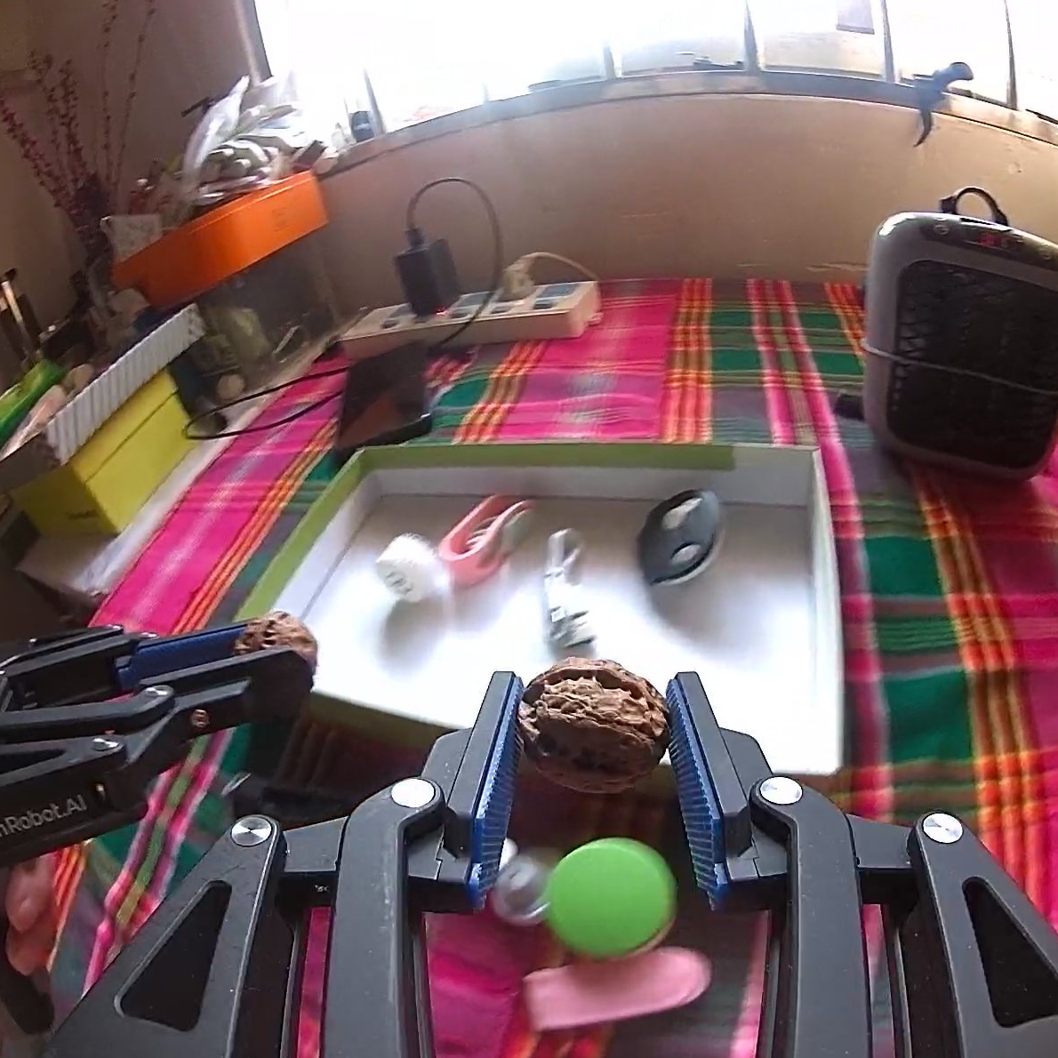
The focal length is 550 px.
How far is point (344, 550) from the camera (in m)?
0.28
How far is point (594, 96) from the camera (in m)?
0.40
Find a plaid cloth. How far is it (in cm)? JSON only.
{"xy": [1049, 674], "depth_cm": 16.0}
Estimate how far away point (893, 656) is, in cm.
18.5
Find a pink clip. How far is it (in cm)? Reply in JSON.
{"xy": [476, 545], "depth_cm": 23.9}
